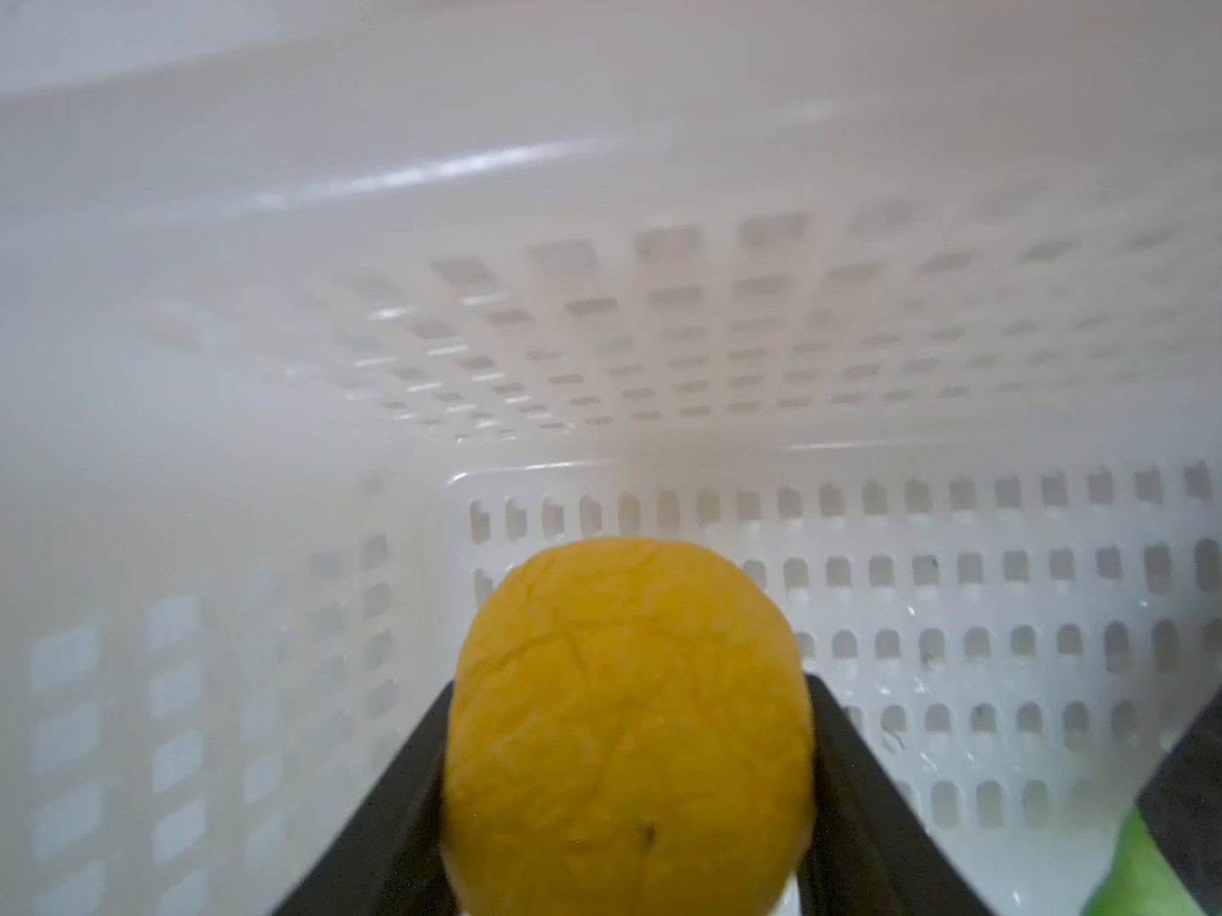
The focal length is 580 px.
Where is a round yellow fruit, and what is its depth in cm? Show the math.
Location: (629, 725)
Endpoints: (449, 727), (812, 727)
Size in pixels = 812 - 449 = 363 px
Real size: about 4.5 cm
Distance = focal length * real size / size in pixels = 580 * 4.5 / 363 = 7.2 cm
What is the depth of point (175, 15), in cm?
16.9
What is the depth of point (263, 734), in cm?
10.5
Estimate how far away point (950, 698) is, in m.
0.133
